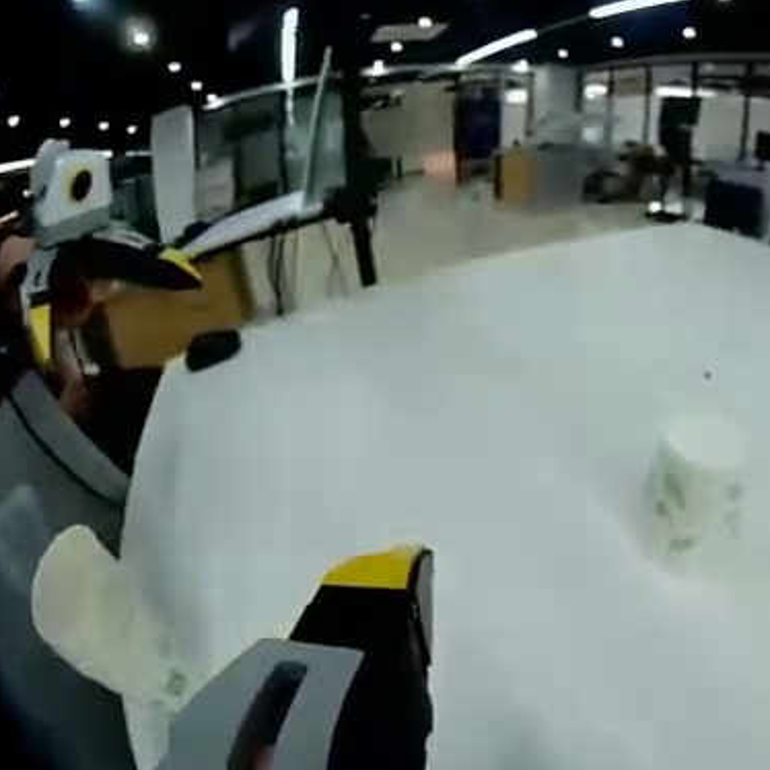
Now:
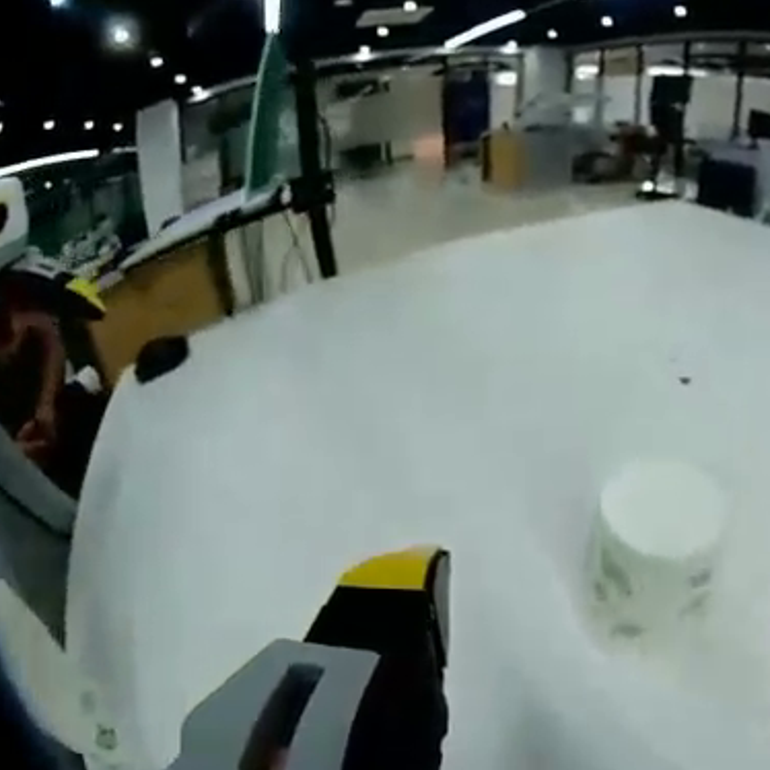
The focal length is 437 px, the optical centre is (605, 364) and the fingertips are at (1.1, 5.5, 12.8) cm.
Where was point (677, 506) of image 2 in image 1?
[716, 441]
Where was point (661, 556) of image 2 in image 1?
[708, 468]
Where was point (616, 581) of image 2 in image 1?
[674, 496]
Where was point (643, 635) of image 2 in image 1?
[693, 547]
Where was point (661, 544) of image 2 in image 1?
[707, 459]
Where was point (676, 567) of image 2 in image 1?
[717, 477]
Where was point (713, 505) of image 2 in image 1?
[740, 447]
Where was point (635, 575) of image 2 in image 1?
[688, 487]
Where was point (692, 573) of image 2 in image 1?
[728, 484]
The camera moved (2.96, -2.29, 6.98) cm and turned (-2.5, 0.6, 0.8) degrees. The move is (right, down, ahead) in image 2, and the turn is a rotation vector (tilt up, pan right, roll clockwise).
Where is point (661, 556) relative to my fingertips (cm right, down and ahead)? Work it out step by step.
Match in image 1: (708, 468)
Lens distortion: too large to triangulate
Estimated depth ≈ 13.4 cm
Right of the camera ≈ 1.9 cm
Down from the camera ≈ 6.4 cm
Offset = (right, down, depth) − fingertips = (1.9, 6.4, 13.4) − (1.1, 5.5, 12.8) = (0.8, 0.9, 0.6) cm
Between the fingers? maybe
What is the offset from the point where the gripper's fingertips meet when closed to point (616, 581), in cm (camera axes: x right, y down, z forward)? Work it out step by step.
Match in image 1: (674, 496)
Lens distortion: too large to triangulate
Estimated depth ≈ 14.6 cm
Right of the camera ≈ 0.4 cm
Down from the camera ≈ 7.9 cm
Offset = (right, down, depth) − fingertips = (0.4, 7.9, 14.6) − (1.1, 5.5, 12.8) = (-0.7, 2.4, 1.8) cm
Between the fingers? no
